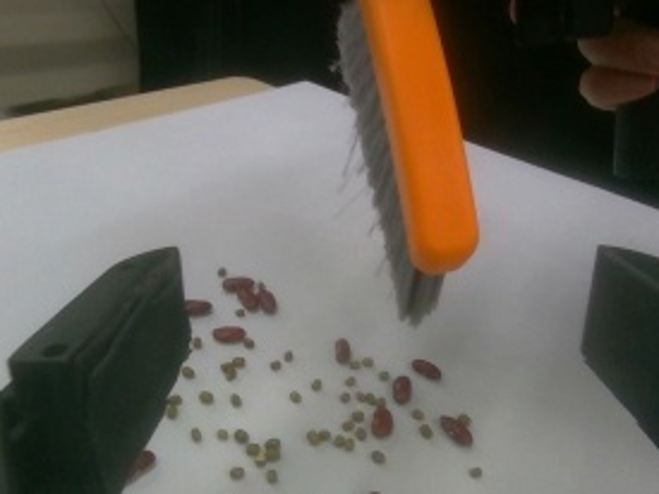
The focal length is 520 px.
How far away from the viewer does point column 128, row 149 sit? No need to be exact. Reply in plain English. The camera is 40cm from point column 128, row 149.
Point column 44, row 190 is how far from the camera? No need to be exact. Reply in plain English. It's roughly 34cm from the lens.
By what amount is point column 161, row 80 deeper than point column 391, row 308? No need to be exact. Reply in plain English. 120cm more distance.
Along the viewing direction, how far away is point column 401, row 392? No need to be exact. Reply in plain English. Point column 401, row 392 sits about 23cm away.
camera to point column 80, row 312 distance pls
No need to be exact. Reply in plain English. Maybe 7cm.
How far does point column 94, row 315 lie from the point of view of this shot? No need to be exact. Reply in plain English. About 7cm from the camera.
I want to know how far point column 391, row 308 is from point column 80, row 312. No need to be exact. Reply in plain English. Straight line: 23cm.
